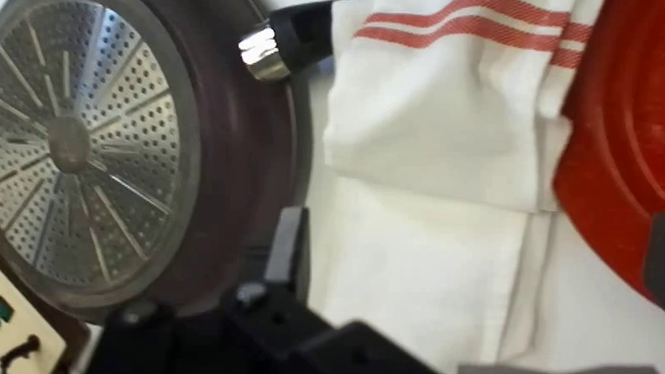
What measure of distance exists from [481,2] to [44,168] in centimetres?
33.3

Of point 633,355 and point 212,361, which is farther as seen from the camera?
point 633,355

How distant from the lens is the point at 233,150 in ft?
1.31

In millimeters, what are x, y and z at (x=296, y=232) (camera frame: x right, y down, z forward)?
(-8, 10, 143)

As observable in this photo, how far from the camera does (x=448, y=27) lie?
1.140 feet

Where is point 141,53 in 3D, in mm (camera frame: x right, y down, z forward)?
(-125, -88, 406)

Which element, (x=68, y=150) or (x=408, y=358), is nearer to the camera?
(x=408, y=358)

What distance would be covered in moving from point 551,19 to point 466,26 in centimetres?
4.6

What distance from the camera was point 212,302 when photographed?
440mm

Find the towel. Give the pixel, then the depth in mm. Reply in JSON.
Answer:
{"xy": [443, 105], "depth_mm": 372}

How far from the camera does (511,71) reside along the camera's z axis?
1.136 feet

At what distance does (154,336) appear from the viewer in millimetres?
104

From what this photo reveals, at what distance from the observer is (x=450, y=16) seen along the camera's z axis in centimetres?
34.7

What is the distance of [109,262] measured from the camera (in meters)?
0.44

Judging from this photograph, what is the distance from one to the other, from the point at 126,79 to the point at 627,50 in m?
0.31

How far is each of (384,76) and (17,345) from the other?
0.39 meters

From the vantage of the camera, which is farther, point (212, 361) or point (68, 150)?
point (68, 150)

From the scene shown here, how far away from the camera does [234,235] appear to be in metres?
0.41
